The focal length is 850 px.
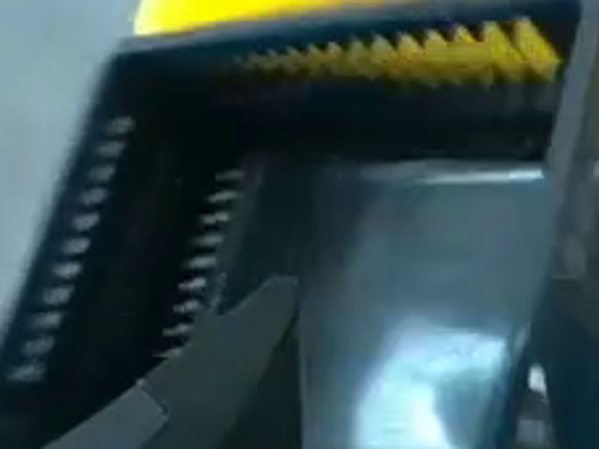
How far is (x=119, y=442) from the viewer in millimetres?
65

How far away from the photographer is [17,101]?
7.244 feet

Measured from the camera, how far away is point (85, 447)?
2.53 inches

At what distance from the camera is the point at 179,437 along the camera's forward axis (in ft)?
0.215

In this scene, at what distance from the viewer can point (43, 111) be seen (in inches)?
84.27

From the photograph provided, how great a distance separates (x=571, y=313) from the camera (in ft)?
0.305
